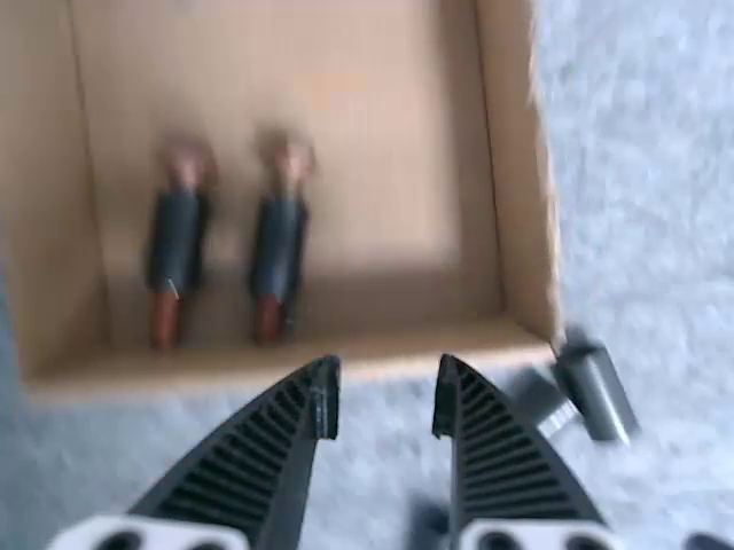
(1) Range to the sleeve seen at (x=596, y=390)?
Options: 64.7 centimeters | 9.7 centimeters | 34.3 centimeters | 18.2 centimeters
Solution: 18.2 centimeters
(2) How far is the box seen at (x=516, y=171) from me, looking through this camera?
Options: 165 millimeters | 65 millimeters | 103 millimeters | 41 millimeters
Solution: 165 millimeters
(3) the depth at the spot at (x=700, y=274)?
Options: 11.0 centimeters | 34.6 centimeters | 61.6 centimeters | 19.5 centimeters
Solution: 19.5 centimeters
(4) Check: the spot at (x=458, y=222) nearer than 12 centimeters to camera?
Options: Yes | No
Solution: No
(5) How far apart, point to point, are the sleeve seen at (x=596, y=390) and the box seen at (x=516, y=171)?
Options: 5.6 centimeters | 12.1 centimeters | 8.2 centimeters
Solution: 8.2 centimeters
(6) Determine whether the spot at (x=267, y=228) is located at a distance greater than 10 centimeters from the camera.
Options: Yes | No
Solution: Yes
